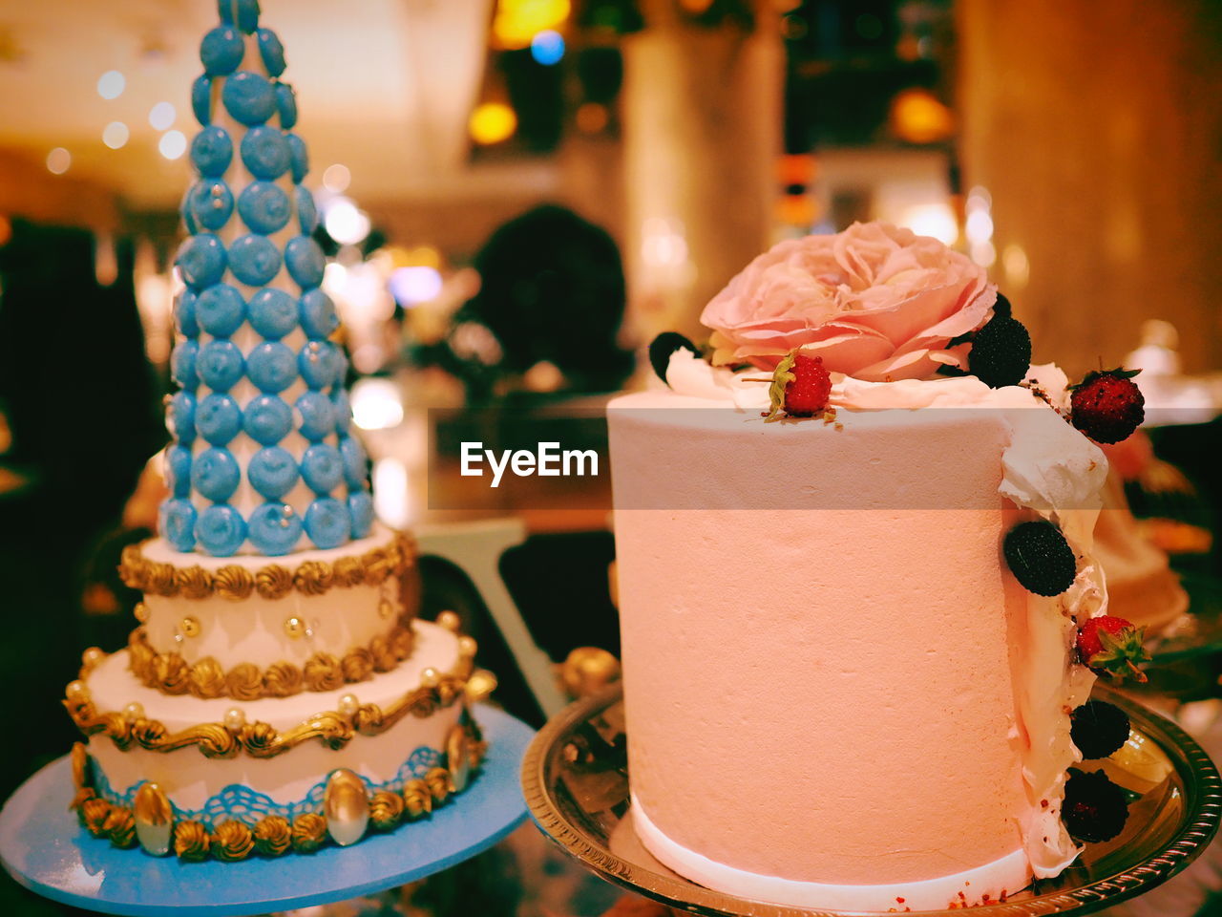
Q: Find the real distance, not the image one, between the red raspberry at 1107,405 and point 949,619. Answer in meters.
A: 0.101m.
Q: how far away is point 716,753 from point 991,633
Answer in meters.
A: 0.120m.
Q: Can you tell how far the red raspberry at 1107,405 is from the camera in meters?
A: 0.536m.
